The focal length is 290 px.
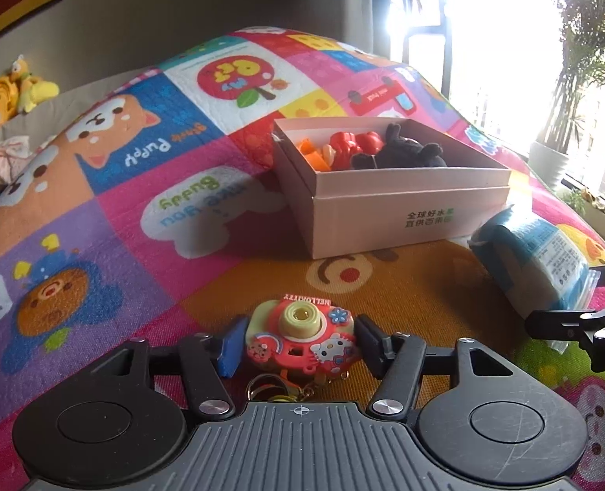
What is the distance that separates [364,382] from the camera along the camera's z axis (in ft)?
0.440

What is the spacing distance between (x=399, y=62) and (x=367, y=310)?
65.1cm

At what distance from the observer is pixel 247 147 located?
0.377m

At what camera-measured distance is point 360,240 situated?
0.218 meters

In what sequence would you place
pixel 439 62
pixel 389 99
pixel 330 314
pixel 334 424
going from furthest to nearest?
1. pixel 439 62
2. pixel 389 99
3. pixel 330 314
4. pixel 334 424

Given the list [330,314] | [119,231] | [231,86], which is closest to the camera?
[330,314]

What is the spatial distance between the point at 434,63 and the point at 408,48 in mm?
440

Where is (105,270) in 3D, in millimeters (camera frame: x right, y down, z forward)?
(-170, 21, 213)

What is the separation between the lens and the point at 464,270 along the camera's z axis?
209mm

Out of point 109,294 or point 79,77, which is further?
point 79,77

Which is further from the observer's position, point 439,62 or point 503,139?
point 439,62

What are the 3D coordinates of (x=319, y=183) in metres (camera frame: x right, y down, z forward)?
(0.011, -0.040, 0.186)

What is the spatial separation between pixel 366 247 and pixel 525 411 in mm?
181

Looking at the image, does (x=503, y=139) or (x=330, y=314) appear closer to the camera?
(x=330, y=314)

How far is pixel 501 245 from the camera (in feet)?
0.586

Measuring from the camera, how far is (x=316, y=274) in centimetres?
20.9

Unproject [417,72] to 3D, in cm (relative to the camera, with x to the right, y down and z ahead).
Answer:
(26.8, -40.3, 56.1)

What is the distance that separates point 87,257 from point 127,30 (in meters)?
1.196

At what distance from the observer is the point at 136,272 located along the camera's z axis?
212 mm

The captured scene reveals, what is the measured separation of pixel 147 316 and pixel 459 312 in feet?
0.691

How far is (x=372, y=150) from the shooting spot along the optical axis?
33.5 cm

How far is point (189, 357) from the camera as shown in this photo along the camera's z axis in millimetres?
83

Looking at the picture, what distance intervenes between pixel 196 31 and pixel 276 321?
1.286m
